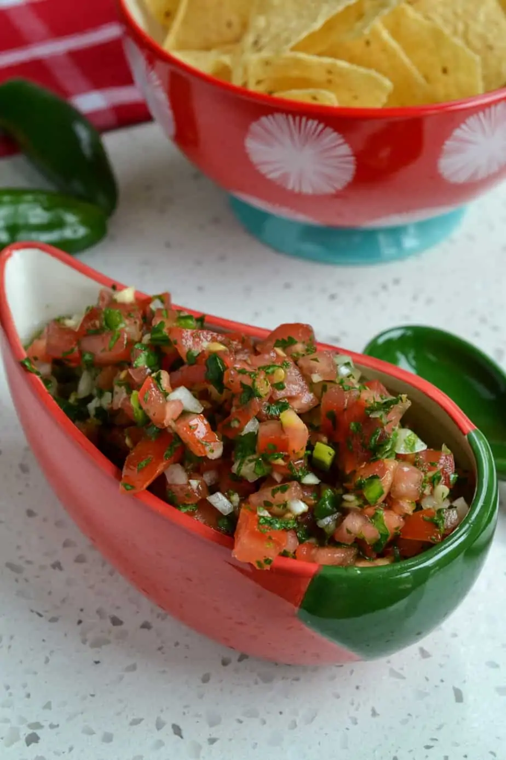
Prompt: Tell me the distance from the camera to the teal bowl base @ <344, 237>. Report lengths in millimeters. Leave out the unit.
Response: 470

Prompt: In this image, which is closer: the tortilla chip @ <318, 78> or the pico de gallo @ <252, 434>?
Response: pico de gallo

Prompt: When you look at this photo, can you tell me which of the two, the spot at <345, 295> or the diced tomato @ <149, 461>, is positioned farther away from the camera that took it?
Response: spot at <345, 295>

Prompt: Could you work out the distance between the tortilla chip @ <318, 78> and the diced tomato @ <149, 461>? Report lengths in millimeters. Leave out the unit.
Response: 171

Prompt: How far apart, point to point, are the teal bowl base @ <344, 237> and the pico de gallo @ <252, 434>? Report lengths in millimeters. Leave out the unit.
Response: 161

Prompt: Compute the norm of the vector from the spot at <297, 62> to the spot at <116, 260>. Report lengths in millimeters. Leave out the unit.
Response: 113

